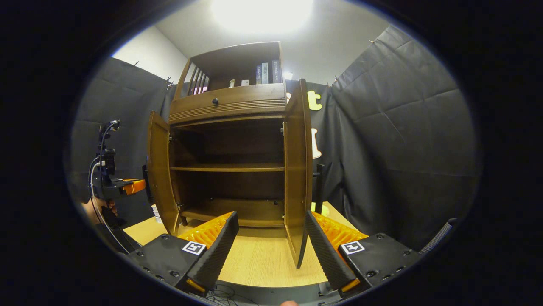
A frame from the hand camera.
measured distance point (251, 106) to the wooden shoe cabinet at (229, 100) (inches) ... 4.2
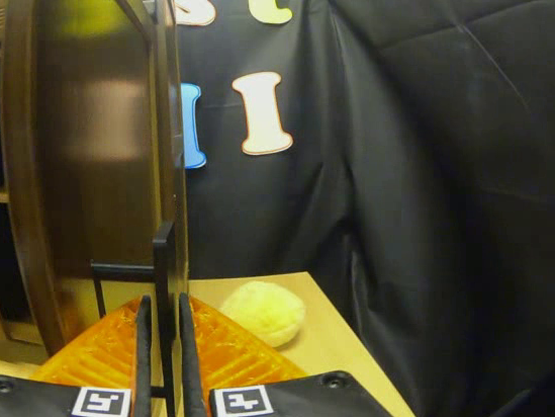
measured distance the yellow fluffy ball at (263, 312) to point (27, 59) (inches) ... 22.4
